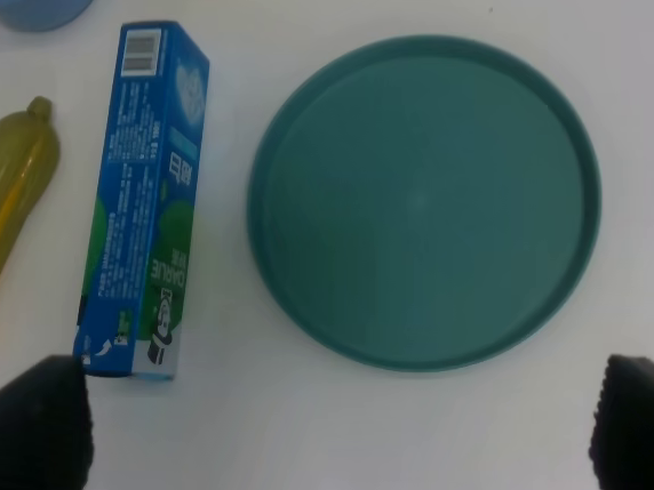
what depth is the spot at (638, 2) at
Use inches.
18.0
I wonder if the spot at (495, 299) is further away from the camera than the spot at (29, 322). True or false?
false
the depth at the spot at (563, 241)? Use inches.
16.8
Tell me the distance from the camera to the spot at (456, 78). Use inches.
18.4
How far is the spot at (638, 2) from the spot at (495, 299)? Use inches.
8.6
